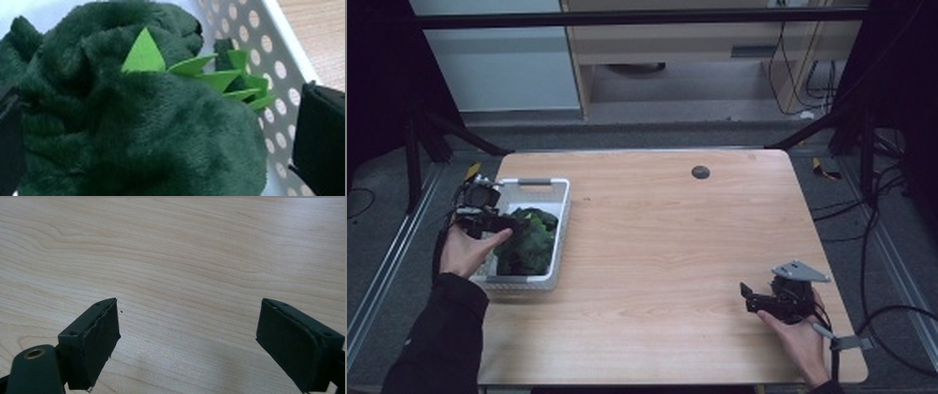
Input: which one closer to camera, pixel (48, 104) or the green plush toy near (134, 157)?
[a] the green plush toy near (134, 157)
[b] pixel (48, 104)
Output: a
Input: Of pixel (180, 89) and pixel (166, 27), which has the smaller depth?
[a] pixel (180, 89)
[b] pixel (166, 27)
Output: a
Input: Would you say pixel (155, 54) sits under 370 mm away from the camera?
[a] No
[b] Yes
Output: b
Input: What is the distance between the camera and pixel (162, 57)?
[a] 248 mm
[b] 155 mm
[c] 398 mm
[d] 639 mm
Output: b
